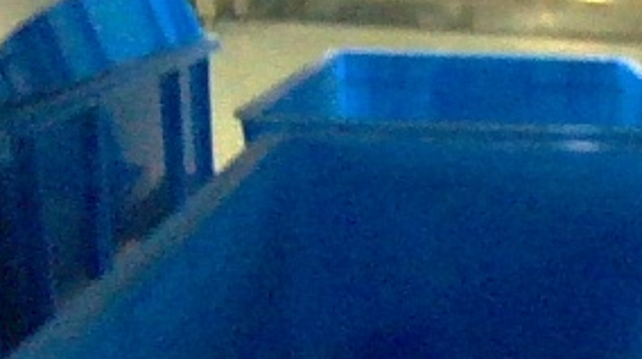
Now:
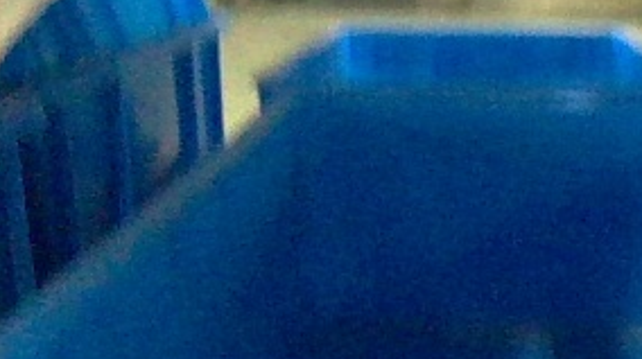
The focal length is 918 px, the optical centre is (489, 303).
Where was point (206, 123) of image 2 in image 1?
[194, 146]
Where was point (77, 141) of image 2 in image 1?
[50, 173]
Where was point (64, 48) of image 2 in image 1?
[38, 75]
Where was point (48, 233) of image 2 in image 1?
[13, 270]
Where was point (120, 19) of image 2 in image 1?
[102, 42]
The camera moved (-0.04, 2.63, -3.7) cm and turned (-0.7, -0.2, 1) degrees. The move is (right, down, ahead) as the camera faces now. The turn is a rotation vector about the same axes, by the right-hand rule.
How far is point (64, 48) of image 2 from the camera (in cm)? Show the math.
Match in image 1: (38, 75)
Lens distortion: small
With the camera's turn undone = (38, 75) rotated by (0.7, 0.2, -1) degrees = (37, 71)
Disparity in x = 37 − 64 = -27 px
Pixels from centre = 37 − 489 = -452 px
Depth = (focal length × move right − pixels from centre × move ahead) ÷ disparity = (918 × (-0.04) − (-452) × (-3.7)) ÷ (-27) = (-36.72 − 1672.4) ÷ (-27) = -1709.12 ÷ (-27) = 63.3 cm
